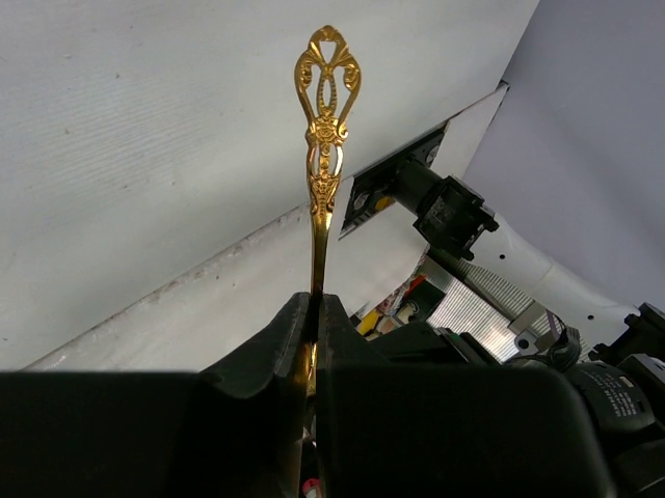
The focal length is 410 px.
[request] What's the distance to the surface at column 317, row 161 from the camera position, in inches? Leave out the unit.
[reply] 5.5
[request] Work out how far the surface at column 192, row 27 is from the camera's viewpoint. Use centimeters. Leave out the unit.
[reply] 22.3
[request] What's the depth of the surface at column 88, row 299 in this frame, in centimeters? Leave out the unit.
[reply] 30.1
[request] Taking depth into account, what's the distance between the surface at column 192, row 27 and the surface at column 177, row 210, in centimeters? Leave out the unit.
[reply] 13.1
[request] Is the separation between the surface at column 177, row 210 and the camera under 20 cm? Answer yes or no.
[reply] no
